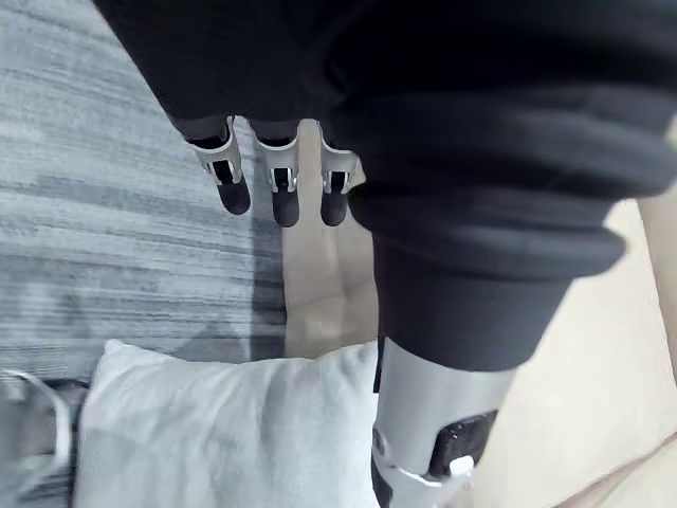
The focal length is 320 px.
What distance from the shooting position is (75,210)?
41.4 cm

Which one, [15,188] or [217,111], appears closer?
[217,111]

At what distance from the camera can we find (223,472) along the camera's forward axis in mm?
231

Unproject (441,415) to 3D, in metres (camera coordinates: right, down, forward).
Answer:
(0.021, 0.034, 0.072)

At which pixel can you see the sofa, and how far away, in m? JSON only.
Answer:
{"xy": [327, 291], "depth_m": 0.425}

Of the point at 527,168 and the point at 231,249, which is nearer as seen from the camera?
the point at 527,168

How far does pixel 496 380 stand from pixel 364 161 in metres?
0.054

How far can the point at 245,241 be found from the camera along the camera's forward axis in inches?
20.71

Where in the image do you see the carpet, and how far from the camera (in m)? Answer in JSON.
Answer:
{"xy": [106, 158], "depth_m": 0.448}

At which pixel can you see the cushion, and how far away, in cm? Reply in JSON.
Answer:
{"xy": [212, 433], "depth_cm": 24.9}

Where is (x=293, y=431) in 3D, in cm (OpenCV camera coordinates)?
(-3.7, 11.4, 21.9)

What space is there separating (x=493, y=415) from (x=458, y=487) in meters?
0.022

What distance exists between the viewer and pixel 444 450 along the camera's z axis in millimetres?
76

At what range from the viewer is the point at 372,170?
0.062 metres

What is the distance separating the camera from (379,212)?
0.204ft

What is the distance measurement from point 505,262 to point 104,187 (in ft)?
1.758

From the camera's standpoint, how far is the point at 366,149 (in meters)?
0.061

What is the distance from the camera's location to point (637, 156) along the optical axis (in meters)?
0.049

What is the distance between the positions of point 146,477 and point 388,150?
1.113ft
